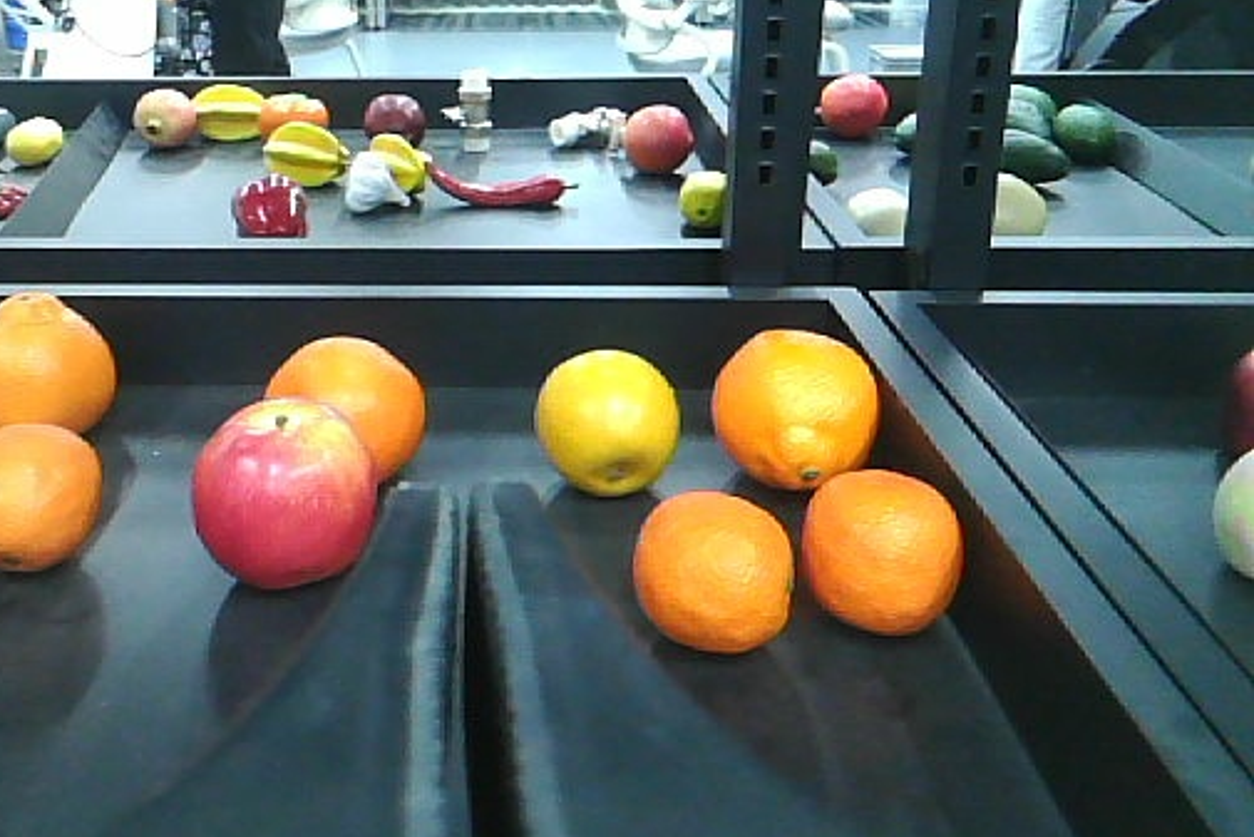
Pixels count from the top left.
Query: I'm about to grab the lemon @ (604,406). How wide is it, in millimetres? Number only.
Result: 83
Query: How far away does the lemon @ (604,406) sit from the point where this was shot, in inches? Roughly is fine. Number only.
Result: 27
